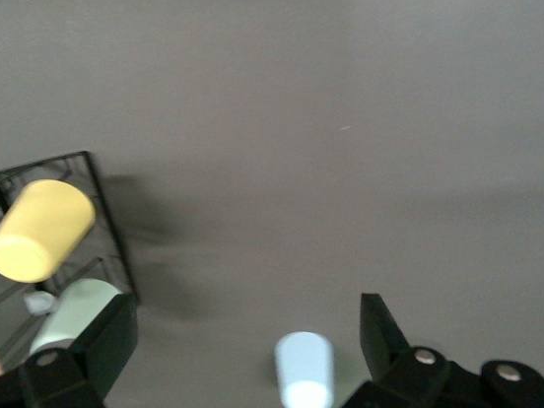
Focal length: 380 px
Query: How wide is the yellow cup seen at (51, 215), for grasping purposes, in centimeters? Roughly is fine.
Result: 7 centimeters wide.
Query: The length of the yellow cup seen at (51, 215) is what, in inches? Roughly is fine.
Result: 4 inches, roughly.
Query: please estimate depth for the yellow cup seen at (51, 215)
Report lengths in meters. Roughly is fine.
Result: That's 0.38 meters.
